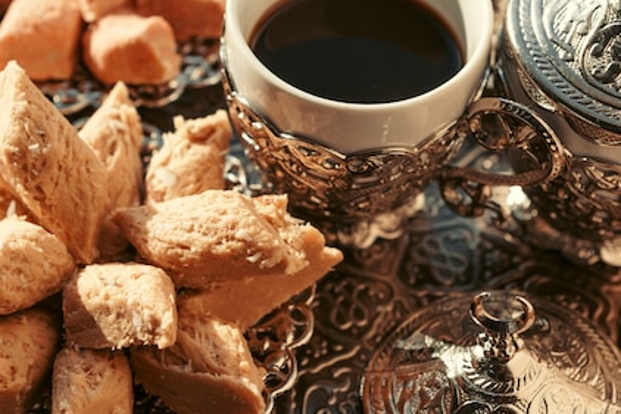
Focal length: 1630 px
Question: What's the range from the camera to the coffee cup handle? Report lengths in inches. Leave out the unit.
Answer: 15.8

Question: Camera distance of the black coffee? Report lengths in inches. Leave out the unit.
Answer: 16.0

Question: depth from camera for point (37, 293)
Report lengths in inches. Leave out the unit.
Answer: 14.4

Question: How far do you reckon the black coffee @ (356, 43) is from the ornate silver lid @ (501, 407)? Report lengths in inches. Leave out the unit.
Answer: 3.9

Question: distance point (584, 273) and the coffee cup handle @ (508, 149)
Report lengths in inches. Leave out the unit.
Answer: 1.8

